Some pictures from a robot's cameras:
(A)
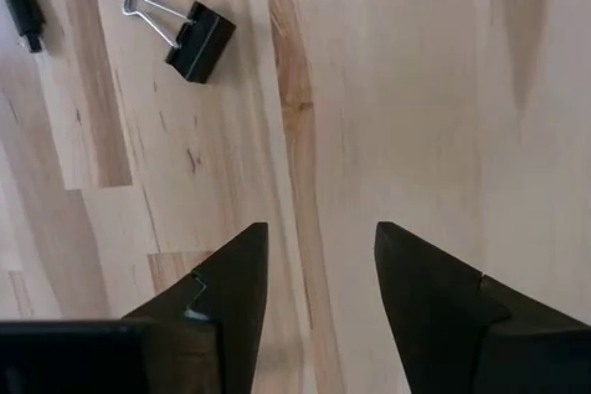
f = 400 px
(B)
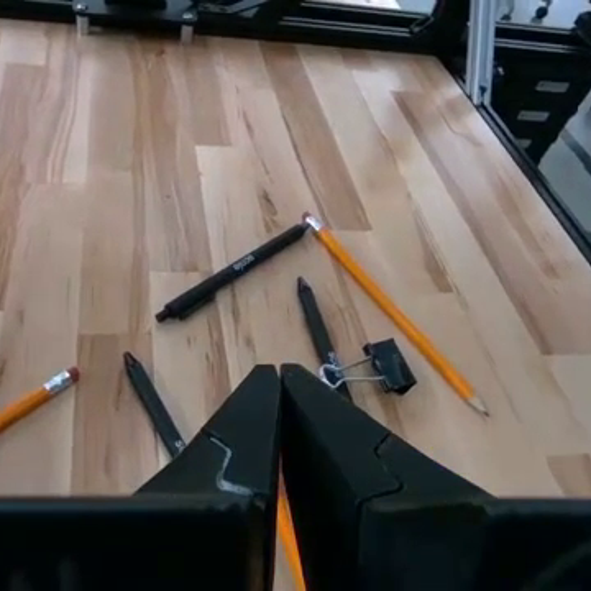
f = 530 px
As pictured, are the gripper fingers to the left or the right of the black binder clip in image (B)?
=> left
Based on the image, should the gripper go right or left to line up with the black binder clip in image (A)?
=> left
